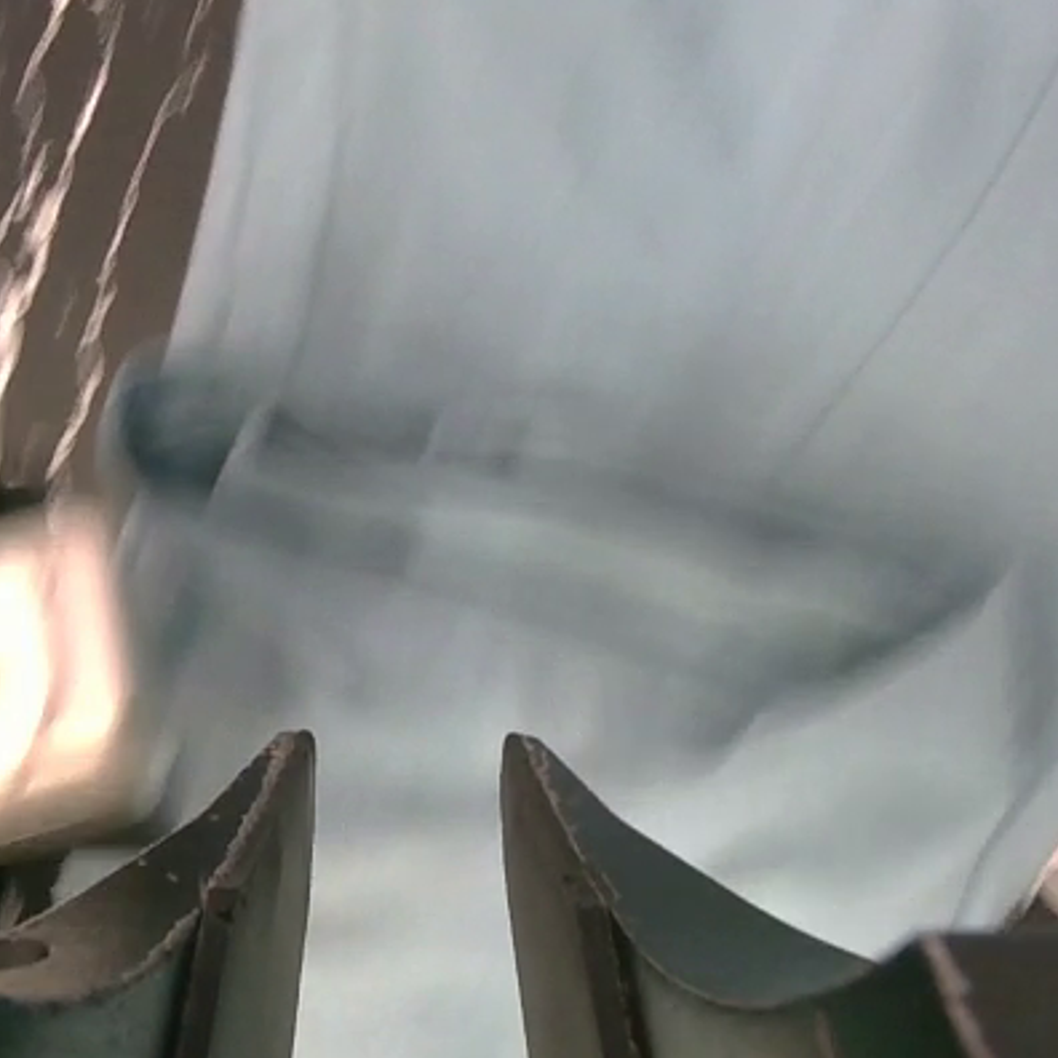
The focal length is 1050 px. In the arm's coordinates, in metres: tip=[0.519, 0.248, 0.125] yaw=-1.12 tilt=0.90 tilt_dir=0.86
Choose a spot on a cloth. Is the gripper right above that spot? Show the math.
Cloth: pixel (853, 273)
Where the gripper would land: (615, 674)
Gap right in the picture ≈ 0.050 m
Gap up in the picture ≈ 0.086 m
Picture right, in the arm's axes = (cos(yaw), sin(yaw)) = (cos(-1.12), sin(-1.12)) = (0.436, -0.900)
Picture up, in the arm's axes = (-sin(yaw), cos(yaw)) = (0.900, 0.436)
Move = gap right × picture right + gap up × picture up = 0.050 × (0.436, -0.900) + 0.086 × (0.900, 0.436) = (0.099, -0.008) m
Goal = tip + move = (0.519, 0.248) + (0.099, -0.008) = (0.618, 0.240) m
Length of the move = √(0.099² + (-0.008)²) = 0.099 m
Lined up (within 0.02 m)? 0.099 ≥ 0.02, so no
